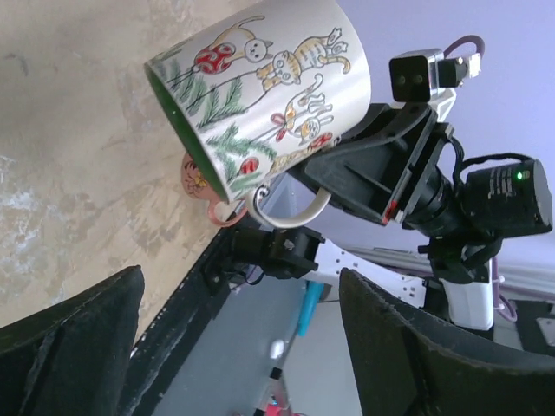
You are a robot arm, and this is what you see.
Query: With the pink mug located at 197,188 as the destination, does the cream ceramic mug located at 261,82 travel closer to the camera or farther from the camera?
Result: Farther.
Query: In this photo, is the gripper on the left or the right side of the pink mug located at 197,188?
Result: Right.
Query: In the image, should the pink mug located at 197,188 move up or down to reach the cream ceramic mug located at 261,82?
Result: Up.
